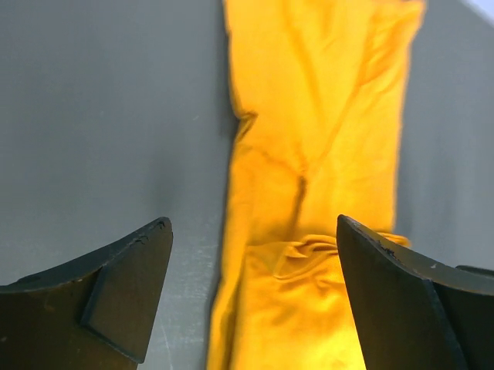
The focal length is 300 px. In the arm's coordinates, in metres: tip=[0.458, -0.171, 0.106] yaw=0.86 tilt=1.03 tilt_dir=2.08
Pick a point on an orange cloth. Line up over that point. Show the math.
Orange cloth: pixel (319, 65)
Going straight down, the gripper lands at: (194, 217)
Error right in the image: about 0.106 m
Error up in the image: about 0.132 m
Image right, in the arm's axes = (cos(yaw), sin(yaw)) = (cos(0.86), sin(0.86)) = (0.652, 0.758)
Image up, in the arm's axes = (-sin(yaw), cos(yaw)) = (-0.758, 0.652)
Move = error right * image right + error up * image up = 0.106 * (0.652, 0.758) + 0.132 * (-0.758, 0.652) = (-0.031, 0.166) m
Goal = tip + move = (0.458, -0.171) + (-0.031, 0.166) = (0.427, -0.005) m
Distance to move = sqrt((-0.031)^2 + 0.166^2) = 0.169 m
Lined up already (within 0.02 m)? 0.169 >= 0.02, so no
